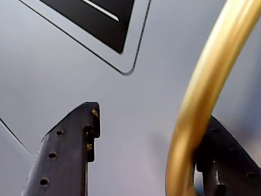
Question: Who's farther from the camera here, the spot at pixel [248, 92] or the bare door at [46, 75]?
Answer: bare door at [46, 75]

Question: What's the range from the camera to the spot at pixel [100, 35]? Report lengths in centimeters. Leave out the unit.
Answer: 20.0

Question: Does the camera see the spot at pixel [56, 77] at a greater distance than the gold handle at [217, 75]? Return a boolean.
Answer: True

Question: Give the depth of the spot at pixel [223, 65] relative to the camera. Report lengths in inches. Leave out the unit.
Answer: 4.3

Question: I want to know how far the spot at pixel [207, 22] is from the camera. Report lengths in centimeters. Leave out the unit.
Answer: 14.7

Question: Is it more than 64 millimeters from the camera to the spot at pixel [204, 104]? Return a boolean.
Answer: True

